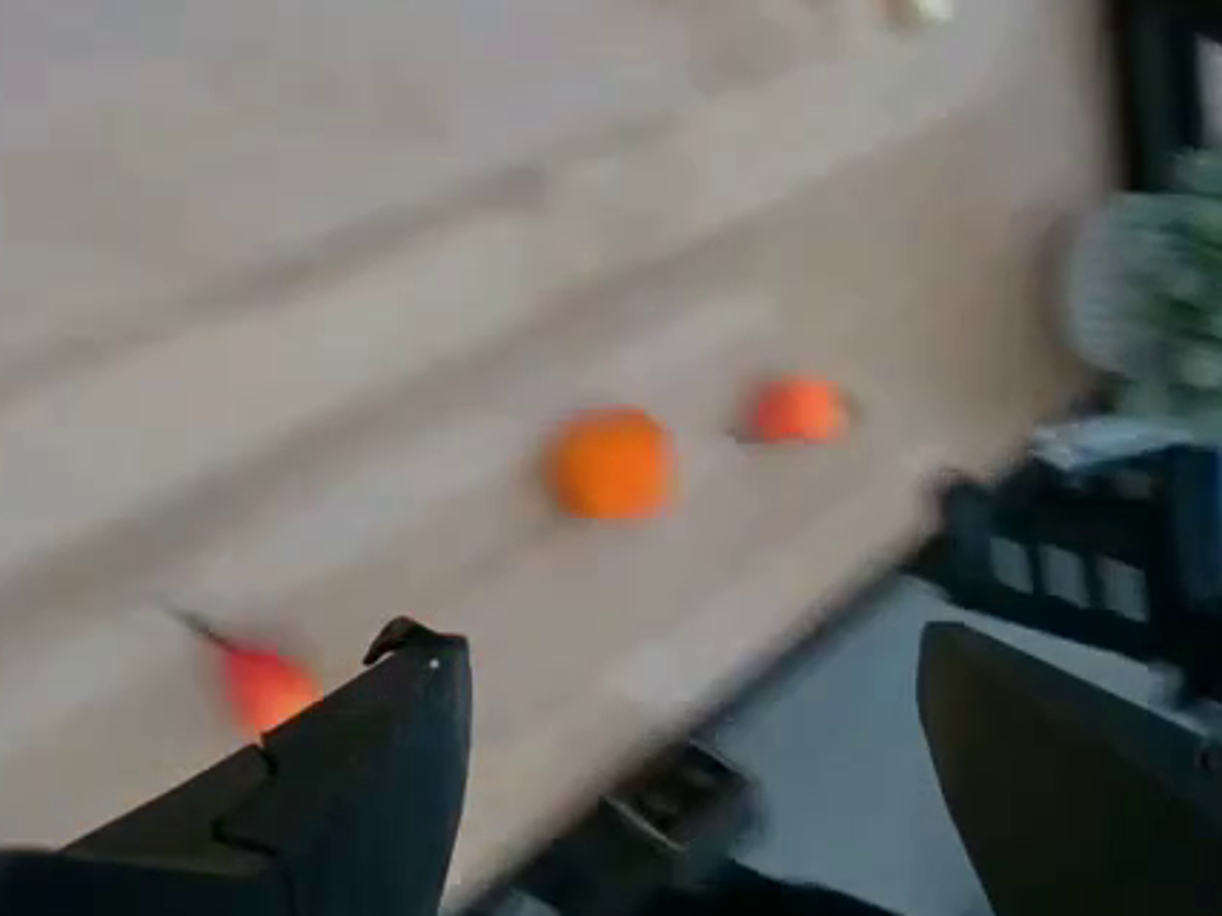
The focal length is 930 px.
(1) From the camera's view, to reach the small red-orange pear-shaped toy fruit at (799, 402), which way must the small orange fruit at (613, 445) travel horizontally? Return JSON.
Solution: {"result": "right"}
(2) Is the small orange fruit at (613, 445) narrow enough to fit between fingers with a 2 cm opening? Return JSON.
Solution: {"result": false}
